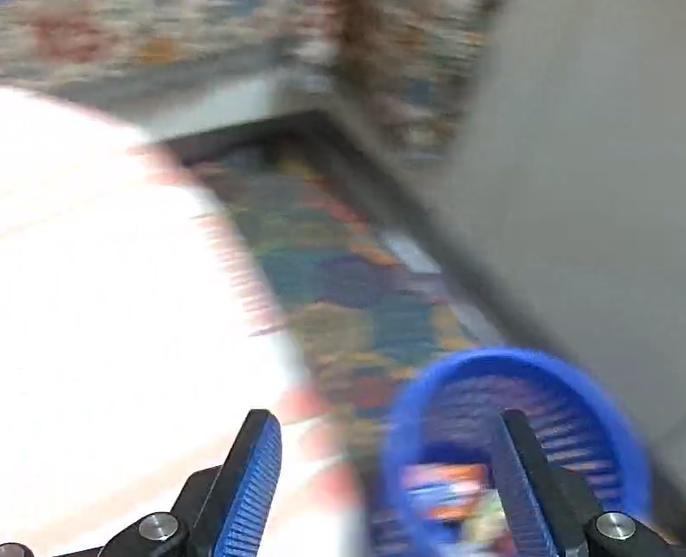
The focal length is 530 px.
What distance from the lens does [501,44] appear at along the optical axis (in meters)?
0.649

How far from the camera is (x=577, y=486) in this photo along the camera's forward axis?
0.269ft

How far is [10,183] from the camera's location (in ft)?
0.848

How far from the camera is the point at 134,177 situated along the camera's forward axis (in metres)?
0.280

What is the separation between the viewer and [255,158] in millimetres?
1028

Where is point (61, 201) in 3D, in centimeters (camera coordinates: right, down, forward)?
(-15.2, -4.2, 25.6)

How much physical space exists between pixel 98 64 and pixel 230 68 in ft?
0.773

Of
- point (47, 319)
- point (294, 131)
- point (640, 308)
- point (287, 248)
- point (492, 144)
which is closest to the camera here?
point (47, 319)

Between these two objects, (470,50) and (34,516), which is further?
(470,50)

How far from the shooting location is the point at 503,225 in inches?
29.98

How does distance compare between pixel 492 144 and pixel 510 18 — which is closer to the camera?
pixel 510 18

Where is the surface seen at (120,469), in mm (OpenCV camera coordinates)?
(-80, 68, 170)

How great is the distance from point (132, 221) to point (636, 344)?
0.622 metres

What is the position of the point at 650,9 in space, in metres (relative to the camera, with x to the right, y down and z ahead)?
(0.330, -0.298, 0.456)

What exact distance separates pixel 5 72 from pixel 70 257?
569 millimetres

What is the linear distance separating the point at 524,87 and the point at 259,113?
1.637 feet

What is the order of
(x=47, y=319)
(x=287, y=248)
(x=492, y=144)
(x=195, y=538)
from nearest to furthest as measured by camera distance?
1. (x=195, y=538)
2. (x=47, y=319)
3. (x=492, y=144)
4. (x=287, y=248)

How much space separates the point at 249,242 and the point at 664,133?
641 millimetres

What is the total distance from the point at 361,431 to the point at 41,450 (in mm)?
549

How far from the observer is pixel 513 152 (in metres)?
0.701

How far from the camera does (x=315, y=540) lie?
169 mm

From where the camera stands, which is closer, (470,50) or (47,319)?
(47,319)

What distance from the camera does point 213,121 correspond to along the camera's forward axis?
90.0cm
